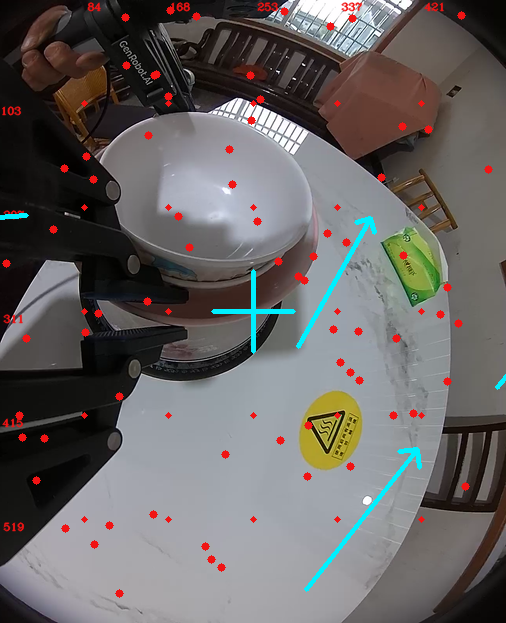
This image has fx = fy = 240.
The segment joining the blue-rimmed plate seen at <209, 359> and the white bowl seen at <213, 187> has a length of 5.1 inches.
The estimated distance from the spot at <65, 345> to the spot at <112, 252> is 7.1 inches.
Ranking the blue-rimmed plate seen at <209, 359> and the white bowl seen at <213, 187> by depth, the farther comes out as the blue-rimmed plate.
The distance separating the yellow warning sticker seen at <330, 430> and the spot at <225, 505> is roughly 5.8 inches.
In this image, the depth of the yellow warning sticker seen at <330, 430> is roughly 9.6 inches.
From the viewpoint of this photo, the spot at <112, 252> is 2.6 inches away.
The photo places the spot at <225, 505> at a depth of 7.2 inches.
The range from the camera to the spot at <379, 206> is 17.4 inches.
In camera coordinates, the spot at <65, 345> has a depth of 7.2 inches.
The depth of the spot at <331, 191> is 15.2 inches.
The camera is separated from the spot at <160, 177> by 5.6 inches.
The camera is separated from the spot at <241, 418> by 8.6 inches.
